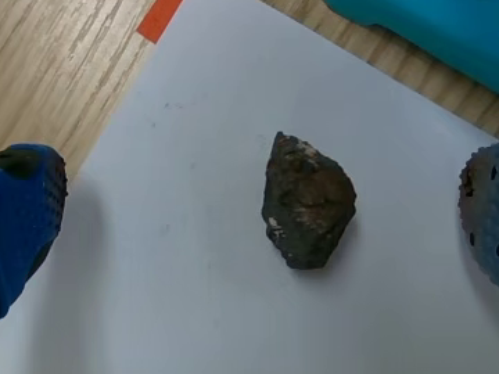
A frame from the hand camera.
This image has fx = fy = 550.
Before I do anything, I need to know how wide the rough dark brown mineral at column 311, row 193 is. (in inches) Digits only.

0.7

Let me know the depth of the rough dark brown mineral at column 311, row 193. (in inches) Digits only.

4.1

